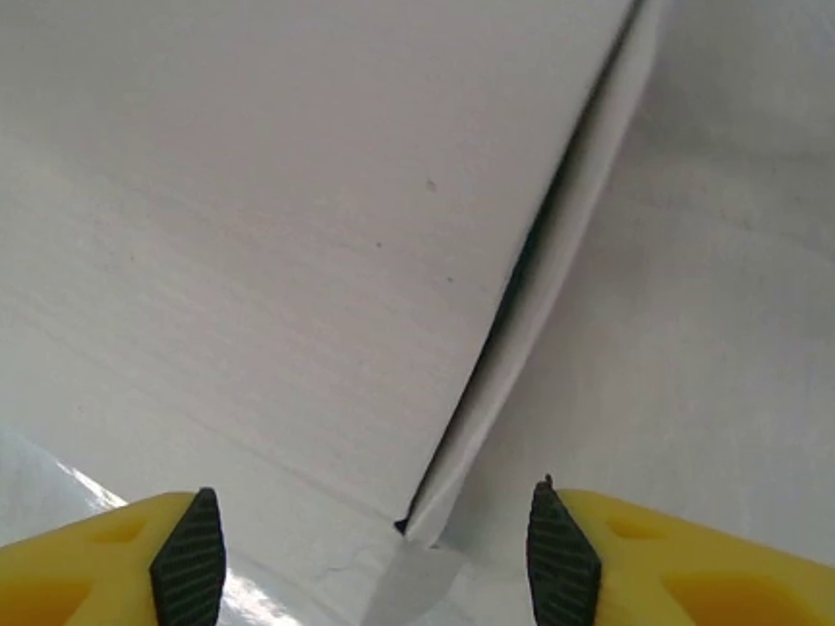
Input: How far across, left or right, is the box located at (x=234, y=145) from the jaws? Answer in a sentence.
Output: The TCP must translate sideways to align with the box located at (x=234, y=145), by 3.1 cm left.
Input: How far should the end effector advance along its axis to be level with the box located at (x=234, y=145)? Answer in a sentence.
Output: In the gripper's forward direction, the gap from the tips to the box located at (x=234, y=145) measures 9.6 cm.
